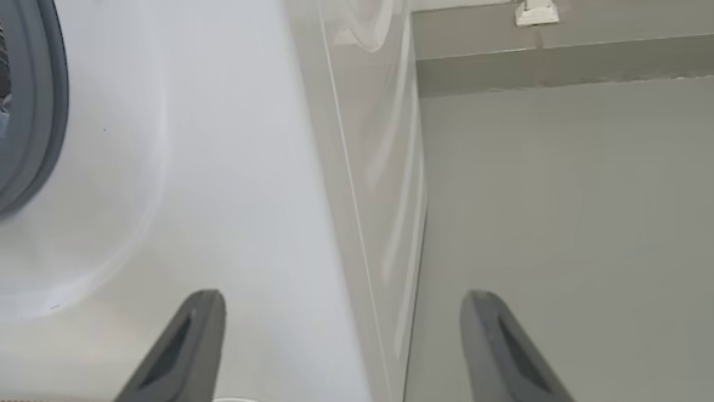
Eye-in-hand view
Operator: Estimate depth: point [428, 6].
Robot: 111 cm
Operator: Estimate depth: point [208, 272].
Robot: 37 cm
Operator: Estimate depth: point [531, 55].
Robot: 96 cm
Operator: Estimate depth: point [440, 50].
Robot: 101 cm
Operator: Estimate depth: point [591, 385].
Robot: 55 cm
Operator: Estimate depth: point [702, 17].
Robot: 94 cm
